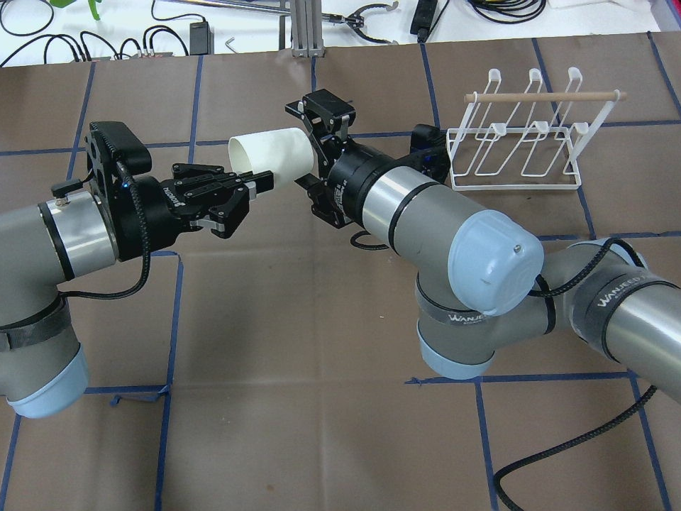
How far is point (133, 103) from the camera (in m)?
1.046
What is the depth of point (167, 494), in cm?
73.3
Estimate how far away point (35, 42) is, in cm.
124.3
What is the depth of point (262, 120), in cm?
100.9
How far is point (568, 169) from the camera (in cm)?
91.0
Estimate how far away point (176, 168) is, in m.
0.550
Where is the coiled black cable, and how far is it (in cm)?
(502, 11), 120.8 cm
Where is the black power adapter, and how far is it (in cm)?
(200, 35), 121.6 cm
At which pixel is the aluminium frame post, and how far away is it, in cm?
(306, 38), 102.7 cm
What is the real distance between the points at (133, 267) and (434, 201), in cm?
63.5
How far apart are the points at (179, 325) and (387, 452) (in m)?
0.391
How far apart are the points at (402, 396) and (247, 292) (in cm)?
30.9
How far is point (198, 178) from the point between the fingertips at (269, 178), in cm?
8.2
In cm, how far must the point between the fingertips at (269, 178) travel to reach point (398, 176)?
16.6
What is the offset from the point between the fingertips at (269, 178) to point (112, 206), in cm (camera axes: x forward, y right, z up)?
-12.3, -13.0, -4.4
